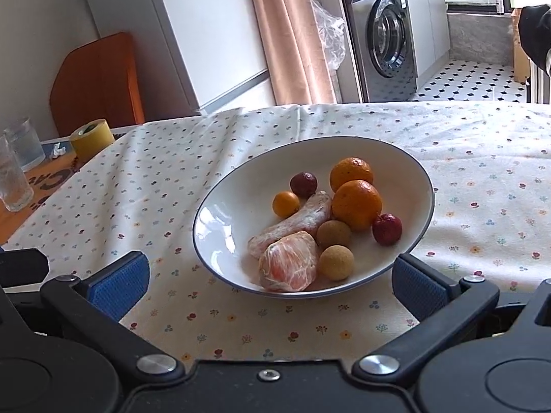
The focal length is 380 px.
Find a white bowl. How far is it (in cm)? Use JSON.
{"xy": [236, 210], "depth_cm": 37.0}
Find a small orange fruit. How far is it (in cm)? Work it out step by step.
Pixel: (358, 203)
Opposite edges: (337, 190), (376, 217)
Size in the image = √((376 - 337)² + (217 - 190)²) = 47 px
Real size ≈ 4.0 cm
Distance = focal length × real size / size in the image = 380 × 4.0 / 47 = 32.3 cm
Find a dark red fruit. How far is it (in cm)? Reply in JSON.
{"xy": [386, 228], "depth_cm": 28.8}
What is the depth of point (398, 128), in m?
0.462
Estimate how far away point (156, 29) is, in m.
1.094
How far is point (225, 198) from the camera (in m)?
0.373
